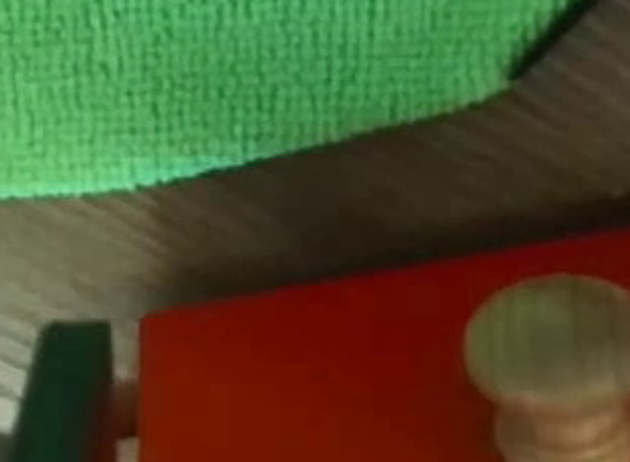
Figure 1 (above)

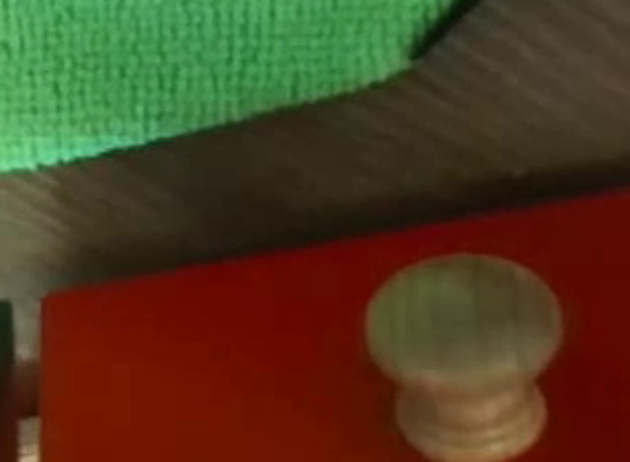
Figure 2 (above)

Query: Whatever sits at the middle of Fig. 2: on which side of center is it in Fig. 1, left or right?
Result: Right
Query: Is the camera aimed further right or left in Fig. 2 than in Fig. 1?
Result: Right
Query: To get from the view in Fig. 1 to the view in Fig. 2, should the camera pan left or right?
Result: Right
